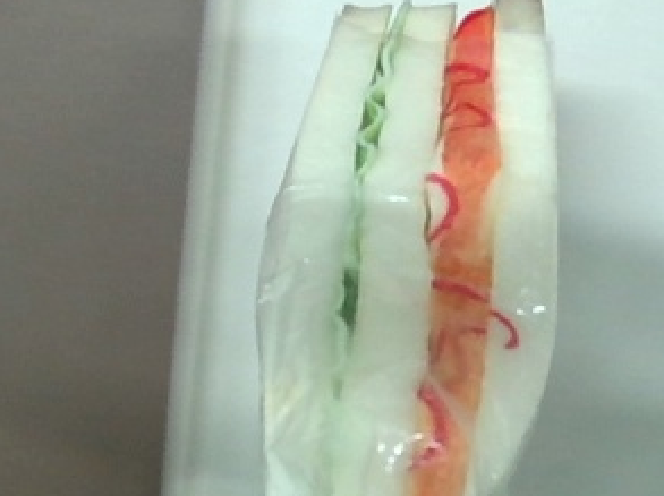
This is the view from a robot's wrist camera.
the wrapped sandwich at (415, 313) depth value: 14.2 centimetres
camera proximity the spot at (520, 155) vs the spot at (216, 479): the spot at (520, 155)
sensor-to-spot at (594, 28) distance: 27.2 centimetres
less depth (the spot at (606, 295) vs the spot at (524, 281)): the spot at (524, 281)
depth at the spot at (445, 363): 13.7 centimetres
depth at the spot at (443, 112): 17.2 centimetres
